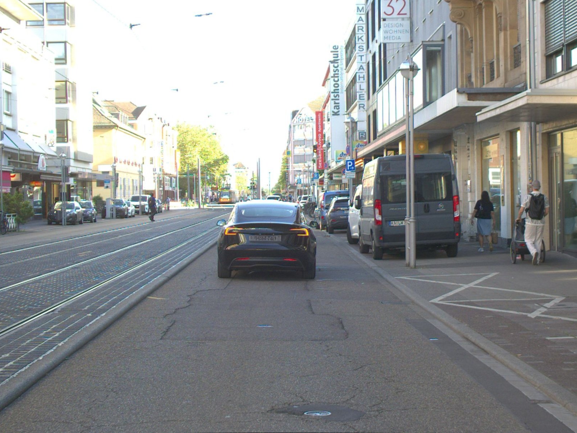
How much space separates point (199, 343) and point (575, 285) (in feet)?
27.6

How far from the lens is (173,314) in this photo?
51.3 ft

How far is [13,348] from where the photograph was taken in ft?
38.1

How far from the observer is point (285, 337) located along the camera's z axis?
43.2 feet

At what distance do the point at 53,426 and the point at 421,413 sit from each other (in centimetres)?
254

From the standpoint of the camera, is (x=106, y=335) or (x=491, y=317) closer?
(x=106, y=335)

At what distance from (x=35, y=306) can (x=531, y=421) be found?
29.8 feet

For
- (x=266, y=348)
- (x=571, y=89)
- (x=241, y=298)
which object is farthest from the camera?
(x=571, y=89)

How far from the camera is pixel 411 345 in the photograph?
12.5 metres

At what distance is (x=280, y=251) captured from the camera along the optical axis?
2203 cm

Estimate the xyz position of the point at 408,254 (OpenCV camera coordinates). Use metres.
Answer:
(2.93, 0.92, 30.23)

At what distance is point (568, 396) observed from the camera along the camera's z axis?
9180 mm

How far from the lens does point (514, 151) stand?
109 feet

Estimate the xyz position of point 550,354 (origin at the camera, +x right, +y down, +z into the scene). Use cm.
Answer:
(243, 127, 1151)

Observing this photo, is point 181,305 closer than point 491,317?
No

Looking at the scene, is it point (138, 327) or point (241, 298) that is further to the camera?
point (241, 298)

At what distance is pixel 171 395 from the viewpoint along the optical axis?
9483 millimetres

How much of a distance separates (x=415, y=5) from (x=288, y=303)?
128 feet

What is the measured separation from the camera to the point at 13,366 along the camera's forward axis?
10467 millimetres

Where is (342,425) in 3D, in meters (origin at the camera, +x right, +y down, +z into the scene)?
(0.36, 1.38, 8.18)

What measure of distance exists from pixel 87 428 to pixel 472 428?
2.54 metres

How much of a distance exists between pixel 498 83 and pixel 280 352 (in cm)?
2557

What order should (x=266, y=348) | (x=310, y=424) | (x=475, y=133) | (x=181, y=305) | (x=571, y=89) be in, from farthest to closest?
(x=475, y=133), (x=571, y=89), (x=181, y=305), (x=266, y=348), (x=310, y=424)
